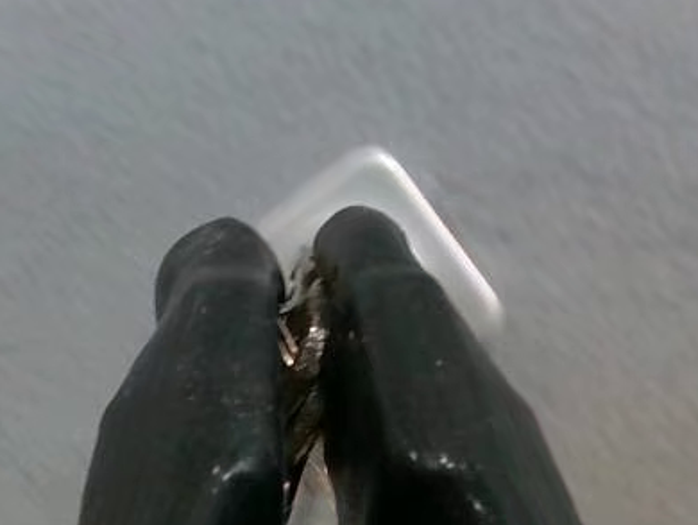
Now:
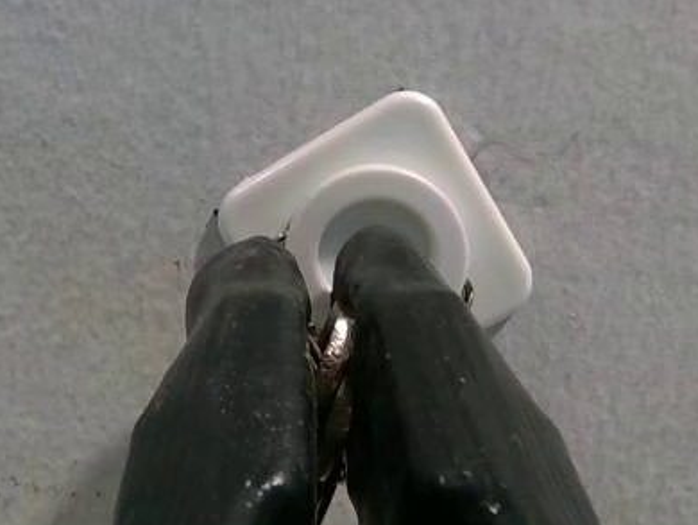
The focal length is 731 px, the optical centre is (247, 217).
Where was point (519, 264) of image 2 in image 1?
[490, 299]
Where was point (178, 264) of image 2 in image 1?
hidden
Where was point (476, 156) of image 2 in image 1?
[438, 202]
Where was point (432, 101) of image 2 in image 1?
[390, 158]
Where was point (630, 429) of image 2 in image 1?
[621, 450]
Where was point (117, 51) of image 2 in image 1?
[149, 140]
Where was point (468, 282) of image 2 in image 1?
hidden
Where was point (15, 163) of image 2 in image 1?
[88, 234]
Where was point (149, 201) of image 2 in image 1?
hidden
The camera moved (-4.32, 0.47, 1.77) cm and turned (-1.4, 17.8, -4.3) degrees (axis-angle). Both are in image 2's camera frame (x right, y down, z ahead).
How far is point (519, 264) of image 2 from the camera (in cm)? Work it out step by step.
Same point in image 1: (490, 299)
Lens distortion: small
Without the rotation = (490, 299) rotated by (1.4, -17.8, 4.3) degrees = (249, 286)
Parallax in x = 249 - 519 = -270 px
Pixels from centre = 249 - 247 = 2 px
Depth = (focal length × move right - pixels from centre × move ahead) / parallax = (731 × (-4.32) - 2 × 1.77) / (-270) = (-3157.92 - 3.54) / (-270) = -3161.46 / (-270) = 11.7 cm
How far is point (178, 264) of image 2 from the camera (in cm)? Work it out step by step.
Same point in image 1: hidden, so can't triangulate
Estimated depth ≈ 12.4 cm
